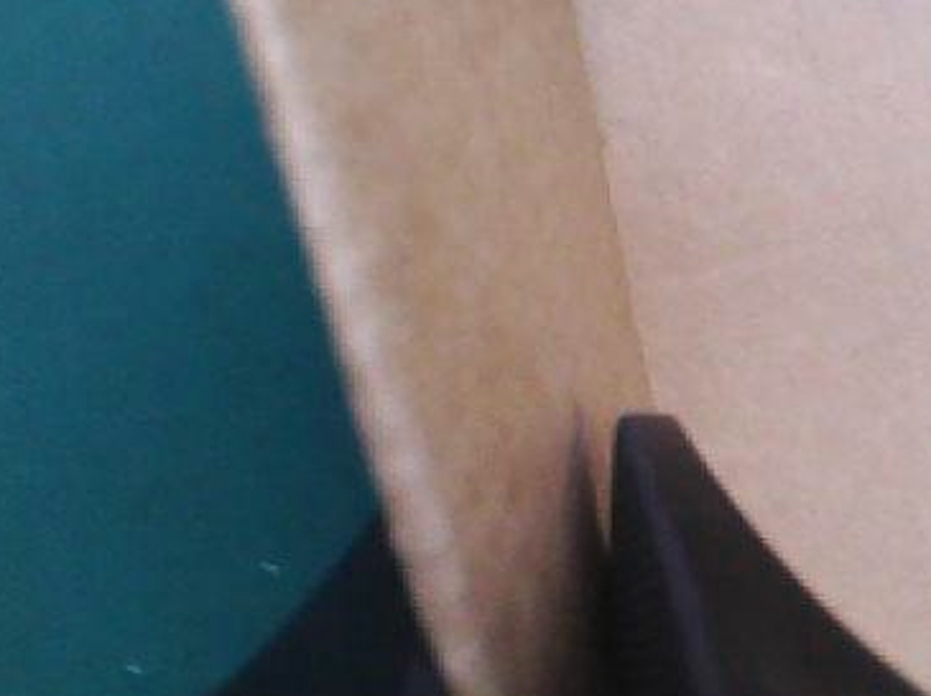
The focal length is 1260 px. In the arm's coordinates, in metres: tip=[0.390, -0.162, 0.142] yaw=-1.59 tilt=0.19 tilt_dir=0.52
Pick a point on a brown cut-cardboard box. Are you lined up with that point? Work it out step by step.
Brown cut-cardboard box: pixel (820, 47)
Going straight down, the gripper lands at: (599, 302)
Error right in the picture ≈ 0.031 m
Error up in the picture ≈ 0.037 m
Picture right, in the arm's axes = (cos(yaw), sin(yaw)) = (cos(-1.59), sin(-1.59)) = (-0.019, -1.000)
Picture up, in the arm's axes = (-sin(yaw), cos(yaw)) = (1.000, -0.019)
Move = error right × picture right + error up × picture up = 0.031 × (-0.019, -1.000) + 0.037 × (1.000, -0.019) = (0.036, -0.032) m
Goal = tip + move = (0.390, -0.162) + (0.036, -0.032) = (0.426, -0.194) m
Distance to move = √(0.036² + (-0.032)²) = 0.048 m
Lined up (within 0.02 m)? 0.048 ≥ 0.02, so no
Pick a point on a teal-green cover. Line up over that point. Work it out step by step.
Teal-green cover: pixel (49, 449)
Going straight down, the gripper lands at: (599, 302)
Error right in the picture ≈ -0.089 m
Error up in the picture ≈ -0.026 m
Picture right, in the arm's axes = (cos(yaw), sin(yaw)) = (cos(-1.59), sin(-1.59)) = (-0.019, -1.000)
Picture up, in the arm's axes = (-sin(yaw), cos(yaw)) = (1.000, -0.019)
Move = error right × picture right + error up × picture up = -0.089 × (-0.019, -1.000) + (-0.026) × (1.000, -0.019) = (-0.024, 0.089) m
Goal = tip + move = (0.390, -0.162) + (-0.024, 0.089) = (0.366, -0.073) m
Distance to move = √((-0.024)² + 0.089²) = 0.092 m
Lined up to begin with (within 0.02 m)? 0.092 ≥ 0.02, so no
